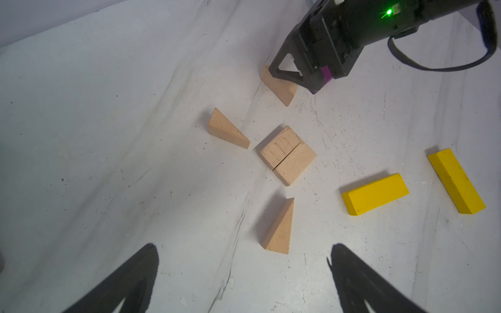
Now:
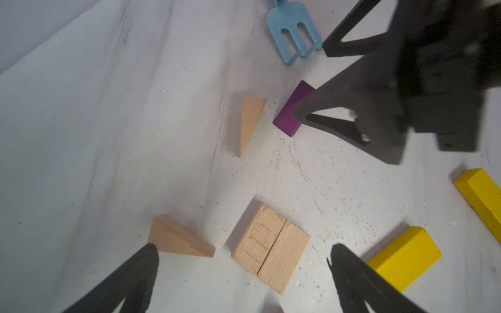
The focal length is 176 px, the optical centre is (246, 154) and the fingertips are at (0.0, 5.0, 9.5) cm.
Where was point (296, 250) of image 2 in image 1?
[305, 160]
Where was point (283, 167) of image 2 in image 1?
[304, 112]
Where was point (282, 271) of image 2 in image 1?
[294, 170]
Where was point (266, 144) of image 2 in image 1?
[294, 94]
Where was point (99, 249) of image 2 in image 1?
[167, 126]
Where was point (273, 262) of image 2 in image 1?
[288, 163]
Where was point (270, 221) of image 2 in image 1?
[290, 137]
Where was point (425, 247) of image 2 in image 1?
[397, 184]
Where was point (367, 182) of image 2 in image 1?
[363, 138]
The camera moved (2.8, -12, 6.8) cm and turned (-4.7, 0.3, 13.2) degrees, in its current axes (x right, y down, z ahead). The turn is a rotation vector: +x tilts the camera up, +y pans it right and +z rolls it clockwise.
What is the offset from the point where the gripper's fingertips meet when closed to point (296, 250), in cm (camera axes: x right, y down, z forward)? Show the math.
Same point in image 1: (305, 160)
Lens distortion: small
Without the rotation = (305, 160) rotated by (4.7, -0.3, -13.2) degrees = (302, 132)
Parallax in y = 132 - 250 = -118 px
Pixels from centre = 132 - 154 = -22 px
Depth = (focal length * move down - pixels from centre * move ahead) / parallax = (176 * (-12) - (-22) * 6.8) / (-118) = (-2112 - (-149.6)) / (-118) = -1962.4 / (-118) = 16.6 cm
Right of the camera ~ 4.7 cm
Down from the camera ~ 8.5 cm
Offset = (right, down, depth) - fingertips = (4.7, 8.5, 16.6) - (0.0, 5.0, 9.5) = (4.7, 3.5, 7.1) cm
Between the fingers? no
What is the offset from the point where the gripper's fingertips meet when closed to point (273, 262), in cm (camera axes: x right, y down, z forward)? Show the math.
Same point in image 1: (288, 163)
Lens distortion: small
Without the rotation = (288, 163) rotated by (4.7, -0.3, -13.2) degrees = (286, 139)
Parallax in y = 139 - 262 = -123 px
Pixels from centre = 139 - 154 = -15 px
Depth = (focal length * move down - pixels from centre * move ahead) / parallax = (176 * (-12) - (-15) * 6.8) / (-123) = (-2112 - (-102)) / (-123) = -2010 / (-123) = 16.3 cm
Right of the camera ~ 2.5 cm
Down from the camera ~ 9.4 cm
Offset = (right, down, depth) - fingertips = (2.5, 9.4, 16.3) - (0.0, 5.0, 9.5) = (2.5, 4.4, 6.8) cm
Between the fingers? no
